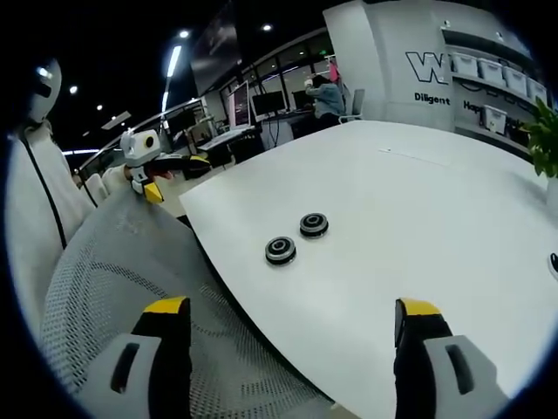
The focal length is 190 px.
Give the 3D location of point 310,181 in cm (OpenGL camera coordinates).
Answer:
(5.6, 7.9, -43.1)

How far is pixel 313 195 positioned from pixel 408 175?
241 millimetres

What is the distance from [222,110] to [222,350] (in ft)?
18.680

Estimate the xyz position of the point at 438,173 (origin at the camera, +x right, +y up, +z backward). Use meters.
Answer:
(0.382, 0.104, -0.343)

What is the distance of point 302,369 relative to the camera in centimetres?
12.6

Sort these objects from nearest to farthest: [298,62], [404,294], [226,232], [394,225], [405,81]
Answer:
[404,294] < [394,225] < [226,232] < [405,81] < [298,62]

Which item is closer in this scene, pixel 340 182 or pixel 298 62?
pixel 340 182

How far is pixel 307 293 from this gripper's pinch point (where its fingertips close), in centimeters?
8.1

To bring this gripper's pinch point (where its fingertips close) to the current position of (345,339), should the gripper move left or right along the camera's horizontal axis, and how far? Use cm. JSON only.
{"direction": "right", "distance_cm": 5.3}

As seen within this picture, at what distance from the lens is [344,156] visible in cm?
52.7

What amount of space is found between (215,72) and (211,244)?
83.3 cm

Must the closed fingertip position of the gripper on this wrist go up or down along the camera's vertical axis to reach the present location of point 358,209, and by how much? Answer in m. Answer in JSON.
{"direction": "up", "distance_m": 0.071}

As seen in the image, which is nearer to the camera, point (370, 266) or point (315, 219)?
point (370, 266)

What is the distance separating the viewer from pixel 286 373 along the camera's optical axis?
0.138 m

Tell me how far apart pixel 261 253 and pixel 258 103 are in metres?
2.702

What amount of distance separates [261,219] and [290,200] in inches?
2.93

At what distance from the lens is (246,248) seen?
288mm

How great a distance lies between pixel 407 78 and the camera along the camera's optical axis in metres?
1.526

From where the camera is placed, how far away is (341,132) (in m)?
0.822

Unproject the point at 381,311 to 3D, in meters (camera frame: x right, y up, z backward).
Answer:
(0.098, -0.101, -0.155)

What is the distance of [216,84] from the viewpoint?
714 mm

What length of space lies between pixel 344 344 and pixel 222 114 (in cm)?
567.5

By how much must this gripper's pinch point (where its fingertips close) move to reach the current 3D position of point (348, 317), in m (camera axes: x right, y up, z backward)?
(0.059, -0.044, -0.036)

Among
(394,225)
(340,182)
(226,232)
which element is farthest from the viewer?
(340,182)

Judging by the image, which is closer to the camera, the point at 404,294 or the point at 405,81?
the point at 404,294

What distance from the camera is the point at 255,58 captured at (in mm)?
3164

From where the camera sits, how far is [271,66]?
131.15 inches
